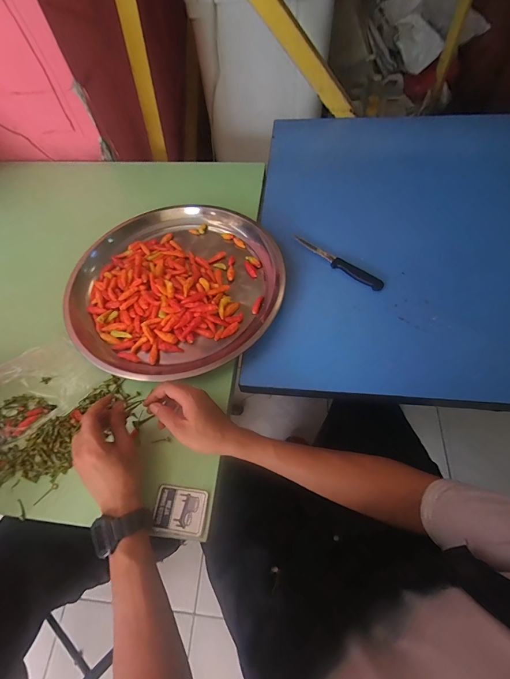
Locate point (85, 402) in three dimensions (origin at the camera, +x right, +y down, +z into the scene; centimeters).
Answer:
(-27.1, 10.0, 51.3)

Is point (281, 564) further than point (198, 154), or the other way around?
point (198, 154)

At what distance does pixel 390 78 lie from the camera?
133.3cm

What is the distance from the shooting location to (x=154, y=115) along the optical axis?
88.7 centimetres

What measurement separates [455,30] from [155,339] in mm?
1533

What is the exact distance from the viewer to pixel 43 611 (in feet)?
1.636

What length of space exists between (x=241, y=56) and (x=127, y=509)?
118.2cm

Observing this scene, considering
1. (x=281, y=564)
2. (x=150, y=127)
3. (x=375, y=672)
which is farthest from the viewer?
(x=150, y=127)

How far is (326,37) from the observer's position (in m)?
0.919

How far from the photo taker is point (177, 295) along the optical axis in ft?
1.869

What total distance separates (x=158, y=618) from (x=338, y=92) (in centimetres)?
107.7

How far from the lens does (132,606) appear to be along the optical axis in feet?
1.149

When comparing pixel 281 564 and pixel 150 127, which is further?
pixel 150 127

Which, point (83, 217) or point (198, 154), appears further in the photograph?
point (198, 154)

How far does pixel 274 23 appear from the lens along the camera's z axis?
68.5cm

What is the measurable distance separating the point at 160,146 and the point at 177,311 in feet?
2.187

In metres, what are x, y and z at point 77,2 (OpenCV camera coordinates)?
(-0.390, -0.740, 0.704)

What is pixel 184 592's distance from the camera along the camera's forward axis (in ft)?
3.210

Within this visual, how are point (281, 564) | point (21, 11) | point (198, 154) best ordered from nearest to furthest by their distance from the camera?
1. point (281, 564)
2. point (21, 11)
3. point (198, 154)

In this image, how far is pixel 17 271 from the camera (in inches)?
25.47

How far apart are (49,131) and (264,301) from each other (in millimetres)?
713

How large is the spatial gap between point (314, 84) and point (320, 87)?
0.060 feet

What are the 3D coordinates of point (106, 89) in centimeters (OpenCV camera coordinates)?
(-39.2, -66.1, 84.9)
